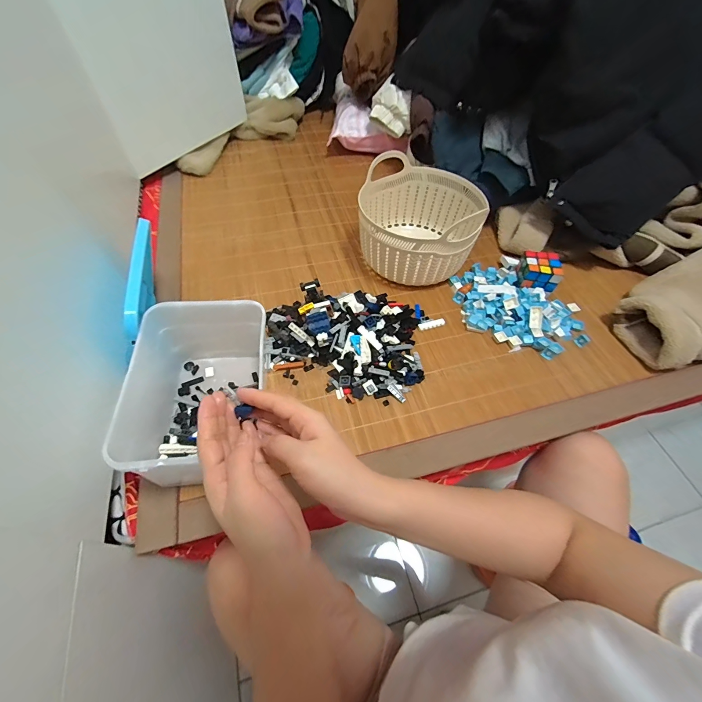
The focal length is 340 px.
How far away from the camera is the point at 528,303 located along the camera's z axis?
598 mm

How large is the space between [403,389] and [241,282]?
0.362 meters

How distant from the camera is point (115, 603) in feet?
1.134

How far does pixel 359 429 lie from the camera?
0.479 meters

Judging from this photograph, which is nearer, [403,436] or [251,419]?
[251,419]

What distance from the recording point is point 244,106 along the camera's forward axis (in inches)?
35.60

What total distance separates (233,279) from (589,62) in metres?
0.674

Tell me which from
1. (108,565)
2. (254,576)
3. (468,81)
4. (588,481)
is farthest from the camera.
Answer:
(468,81)

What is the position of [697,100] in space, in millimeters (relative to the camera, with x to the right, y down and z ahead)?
(594, -429, 578)

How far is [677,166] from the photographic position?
578mm

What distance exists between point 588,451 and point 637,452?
0.728 metres

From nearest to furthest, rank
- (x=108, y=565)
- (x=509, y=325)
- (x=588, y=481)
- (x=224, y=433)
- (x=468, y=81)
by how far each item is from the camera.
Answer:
(x=224, y=433), (x=108, y=565), (x=588, y=481), (x=509, y=325), (x=468, y=81)

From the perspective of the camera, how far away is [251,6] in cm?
75.3

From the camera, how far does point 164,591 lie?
0.420 metres

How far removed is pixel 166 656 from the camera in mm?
395

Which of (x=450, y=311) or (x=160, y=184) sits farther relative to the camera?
(x=160, y=184)

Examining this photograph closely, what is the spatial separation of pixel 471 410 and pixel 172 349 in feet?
1.462

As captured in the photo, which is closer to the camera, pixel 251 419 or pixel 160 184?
pixel 251 419

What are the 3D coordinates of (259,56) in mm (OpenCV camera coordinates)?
(-232, -747, 855)

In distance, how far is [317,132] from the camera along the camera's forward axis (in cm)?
97.3

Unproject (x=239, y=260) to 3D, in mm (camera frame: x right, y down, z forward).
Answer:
(-221, -179, 666)

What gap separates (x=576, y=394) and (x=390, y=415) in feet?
0.962

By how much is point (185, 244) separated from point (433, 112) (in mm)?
587
